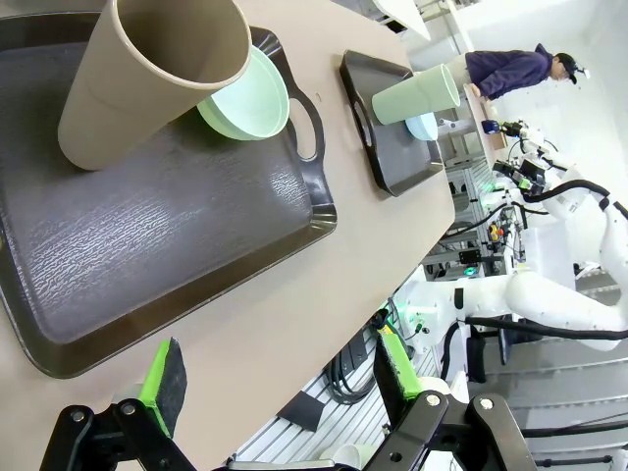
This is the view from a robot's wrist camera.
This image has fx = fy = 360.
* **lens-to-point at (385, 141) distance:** 0.677 metres
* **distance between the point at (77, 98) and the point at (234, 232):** 0.215 metres
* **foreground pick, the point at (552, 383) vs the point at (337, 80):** the point at (337, 80)
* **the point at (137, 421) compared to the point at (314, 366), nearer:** the point at (137, 421)
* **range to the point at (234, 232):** 0.362 metres
